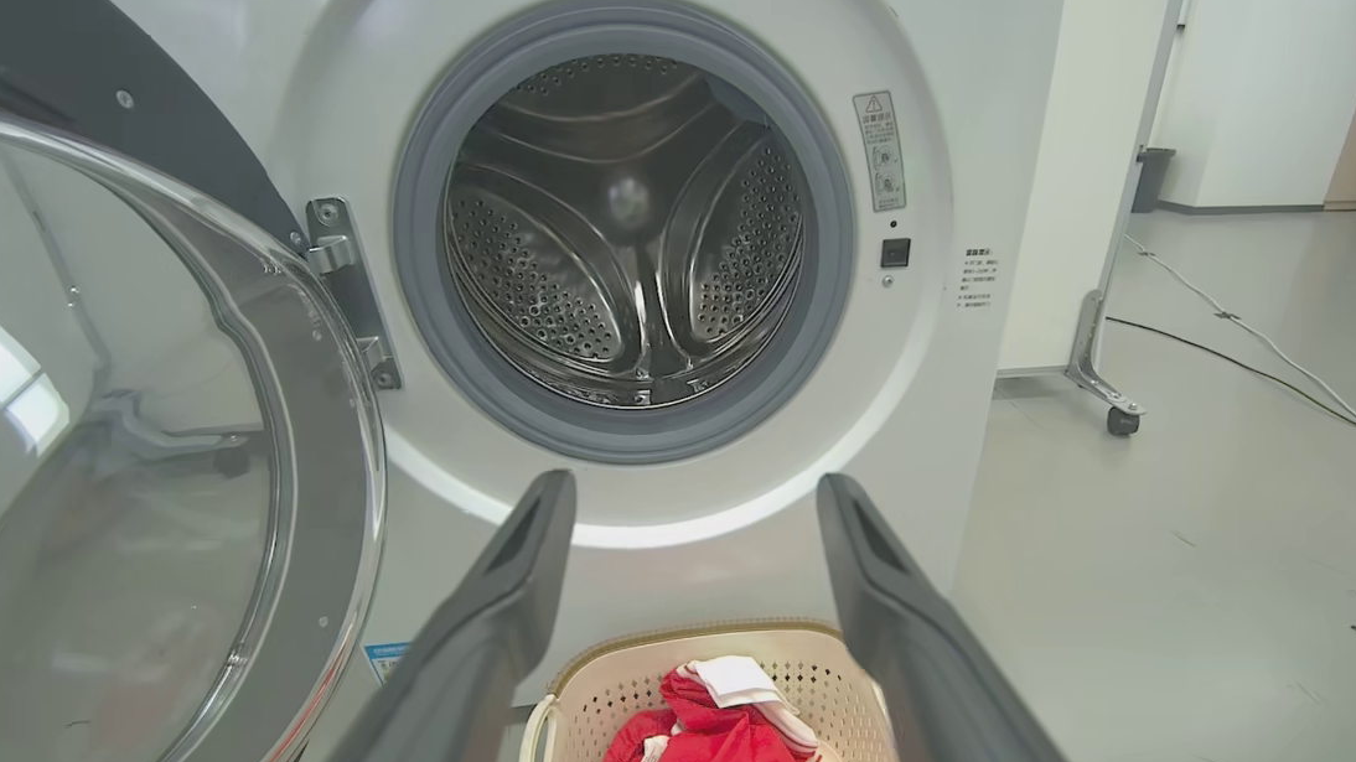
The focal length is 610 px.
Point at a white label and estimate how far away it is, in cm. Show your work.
Position in the image: (874, 105)
Edges: (871, 93), (893, 209)
Size in pixels = √((893 − 871)² + (209 − 93)²) = 118 px
Actual size ≈ 7.8 cm
Distance = focal length × actual size ÷ size in pixels = 610 × 7.8 ÷ 118 = 40.3 cm
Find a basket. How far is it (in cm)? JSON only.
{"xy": [604, 688], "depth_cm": 52.5}
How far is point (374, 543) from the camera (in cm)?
29.4
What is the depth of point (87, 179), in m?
0.202
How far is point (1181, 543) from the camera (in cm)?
81.5
